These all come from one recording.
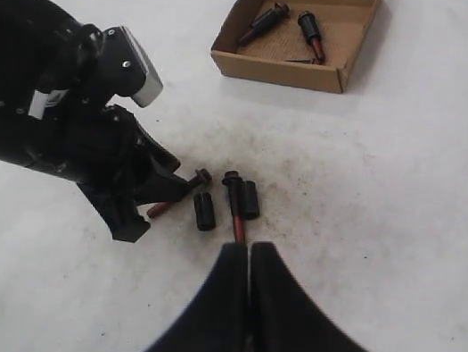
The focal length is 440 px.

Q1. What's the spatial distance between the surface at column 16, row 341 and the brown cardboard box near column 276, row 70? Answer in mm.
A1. 370 mm.

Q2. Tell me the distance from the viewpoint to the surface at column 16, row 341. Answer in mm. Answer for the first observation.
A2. 435 mm.

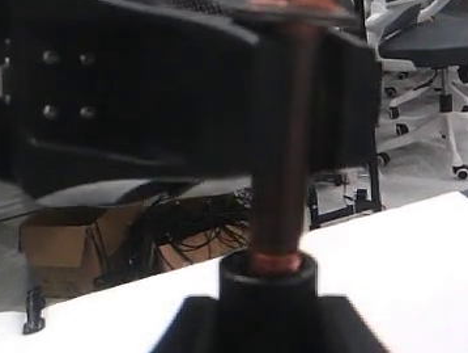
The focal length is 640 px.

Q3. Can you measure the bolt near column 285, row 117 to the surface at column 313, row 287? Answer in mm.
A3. 29 mm.

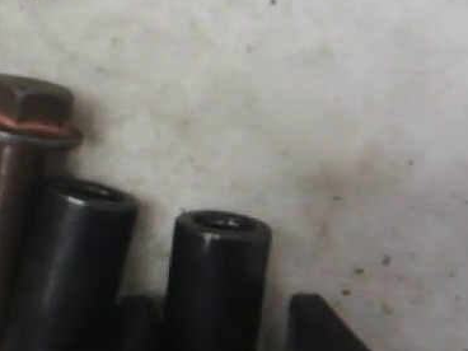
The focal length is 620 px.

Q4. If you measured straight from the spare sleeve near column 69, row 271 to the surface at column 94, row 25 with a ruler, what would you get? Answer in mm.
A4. 45 mm.

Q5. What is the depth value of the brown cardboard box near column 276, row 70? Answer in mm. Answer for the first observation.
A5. 464 mm.

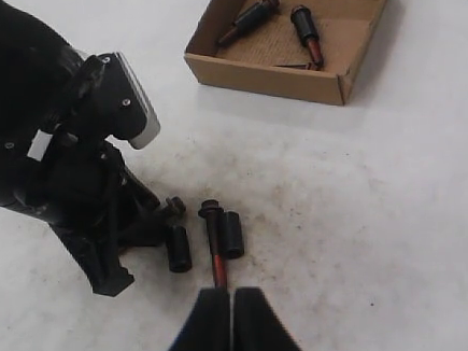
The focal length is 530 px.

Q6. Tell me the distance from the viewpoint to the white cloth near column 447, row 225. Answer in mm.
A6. 378 mm.

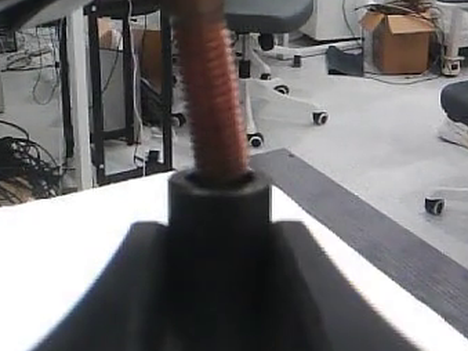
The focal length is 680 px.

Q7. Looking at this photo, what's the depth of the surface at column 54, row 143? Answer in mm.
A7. 2551 mm.

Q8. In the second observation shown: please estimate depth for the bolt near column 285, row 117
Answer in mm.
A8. 100 mm.

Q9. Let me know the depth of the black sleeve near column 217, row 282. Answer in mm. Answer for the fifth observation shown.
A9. 109 mm.

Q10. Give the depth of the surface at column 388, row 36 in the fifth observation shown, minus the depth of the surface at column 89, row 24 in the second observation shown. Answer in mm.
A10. 3110 mm.

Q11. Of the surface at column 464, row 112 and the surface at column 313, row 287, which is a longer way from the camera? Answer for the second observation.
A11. The surface at column 464, row 112.

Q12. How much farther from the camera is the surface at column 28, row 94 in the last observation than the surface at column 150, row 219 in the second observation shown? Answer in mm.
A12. 758 mm.

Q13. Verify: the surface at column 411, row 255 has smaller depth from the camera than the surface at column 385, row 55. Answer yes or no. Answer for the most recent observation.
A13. Yes.

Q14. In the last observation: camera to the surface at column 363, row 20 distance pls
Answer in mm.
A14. 3493 mm.

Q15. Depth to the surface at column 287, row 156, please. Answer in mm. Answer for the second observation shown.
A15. 101 mm.

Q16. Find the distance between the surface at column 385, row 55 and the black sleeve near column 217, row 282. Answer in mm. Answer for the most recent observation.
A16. 3315 mm.

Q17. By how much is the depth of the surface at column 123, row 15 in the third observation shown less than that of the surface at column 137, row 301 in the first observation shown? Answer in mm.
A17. 301 mm.

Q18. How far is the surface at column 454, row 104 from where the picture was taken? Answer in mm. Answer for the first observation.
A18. 408 mm.

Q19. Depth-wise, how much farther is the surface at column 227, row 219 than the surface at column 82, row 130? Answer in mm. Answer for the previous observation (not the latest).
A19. 85 mm.

